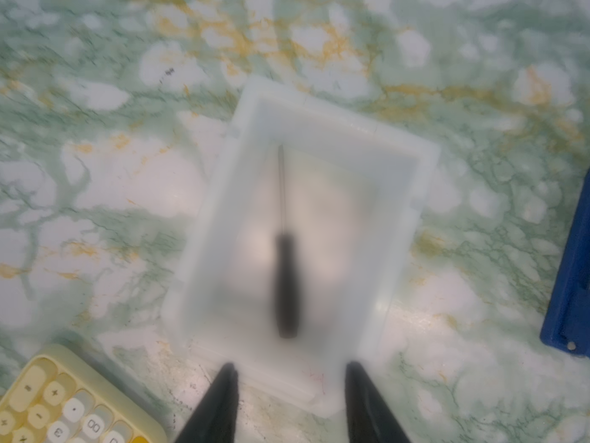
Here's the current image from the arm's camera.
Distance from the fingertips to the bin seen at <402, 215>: 112 mm.
